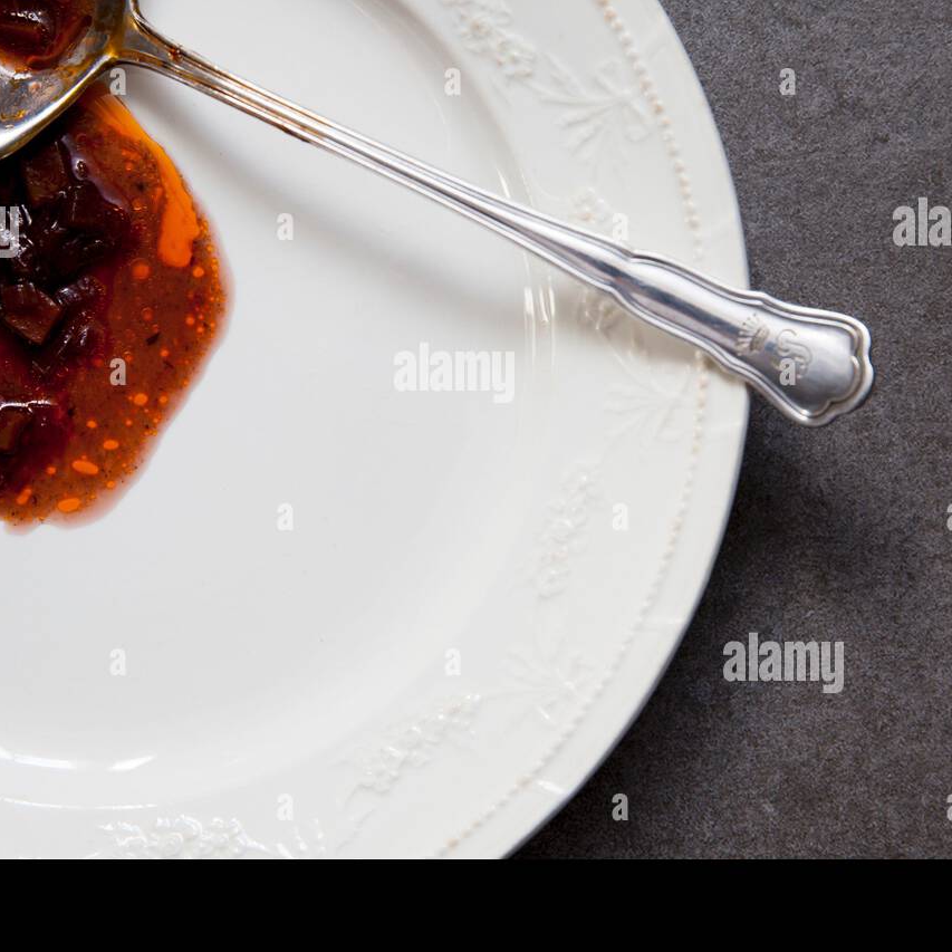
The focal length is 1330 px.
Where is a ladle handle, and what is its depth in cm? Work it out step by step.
Location: (644, 286)
Edge pixels: (128, 36), (865, 390)
Size in pixels = √((865 - 128)² + (390 - 36)²) = 818 px
Physical size ≈ 16.3 cm
Distance from the camera = focal length × physical size / size in pixels = 1330 × 16.3 / 818 = 26.5 cm
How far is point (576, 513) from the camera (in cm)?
27.6
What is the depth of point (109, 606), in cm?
28.3
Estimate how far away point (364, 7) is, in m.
0.281
